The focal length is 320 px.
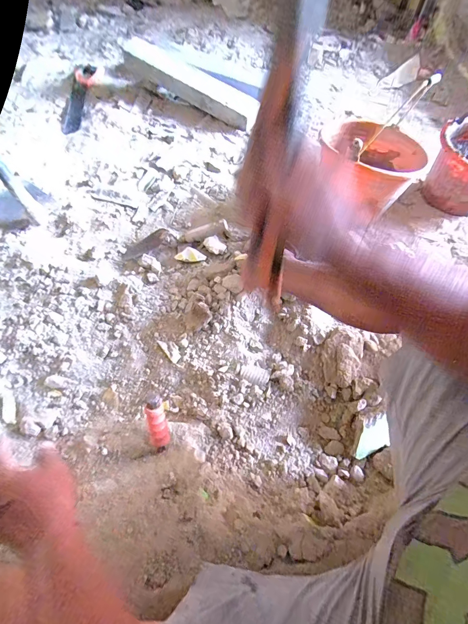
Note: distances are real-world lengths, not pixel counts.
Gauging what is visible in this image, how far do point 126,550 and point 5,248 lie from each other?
854 mm

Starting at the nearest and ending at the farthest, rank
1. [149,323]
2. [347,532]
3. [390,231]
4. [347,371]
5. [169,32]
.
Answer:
[347,532]
[347,371]
[149,323]
[390,231]
[169,32]

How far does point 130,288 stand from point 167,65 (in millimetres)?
1013

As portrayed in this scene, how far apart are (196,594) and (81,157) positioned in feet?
4.263

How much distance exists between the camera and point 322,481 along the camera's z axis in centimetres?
62.3

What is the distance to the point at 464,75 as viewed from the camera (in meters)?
1.317

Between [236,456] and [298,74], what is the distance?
1.642 metres

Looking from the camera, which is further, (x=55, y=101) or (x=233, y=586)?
(x=55, y=101)

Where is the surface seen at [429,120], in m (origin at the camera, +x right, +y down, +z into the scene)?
(0.775, -0.760, 1.270)

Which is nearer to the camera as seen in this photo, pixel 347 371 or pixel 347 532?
pixel 347 532

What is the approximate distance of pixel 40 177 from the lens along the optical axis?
3.581ft

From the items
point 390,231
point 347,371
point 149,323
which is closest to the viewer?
point 347,371

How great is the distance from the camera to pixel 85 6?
1788 mm

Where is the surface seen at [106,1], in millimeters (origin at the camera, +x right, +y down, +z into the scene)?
(-725, -1766, 1822)

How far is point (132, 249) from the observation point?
941 millimetres

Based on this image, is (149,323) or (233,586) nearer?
(233,586)

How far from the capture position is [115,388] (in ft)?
2.396

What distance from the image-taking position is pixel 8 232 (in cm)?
94.7

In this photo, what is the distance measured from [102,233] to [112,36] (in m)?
1.398

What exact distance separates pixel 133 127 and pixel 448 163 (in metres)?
1.084

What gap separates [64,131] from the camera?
122.4 cm

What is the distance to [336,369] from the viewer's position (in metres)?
0.718

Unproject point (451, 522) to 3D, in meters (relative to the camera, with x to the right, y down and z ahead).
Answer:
(0.185, 0.179, 0.272)
